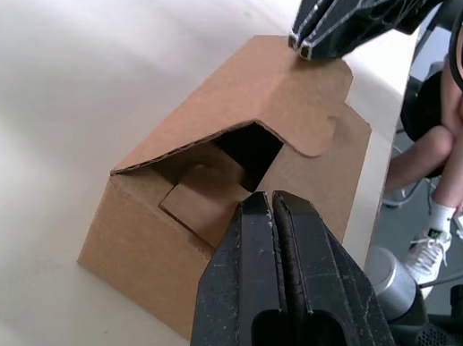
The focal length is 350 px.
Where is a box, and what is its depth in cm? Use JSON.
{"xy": [268, 124], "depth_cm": 9.3}
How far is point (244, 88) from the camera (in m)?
0.109
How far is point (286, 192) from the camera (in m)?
0.096
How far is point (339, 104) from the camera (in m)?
0.122
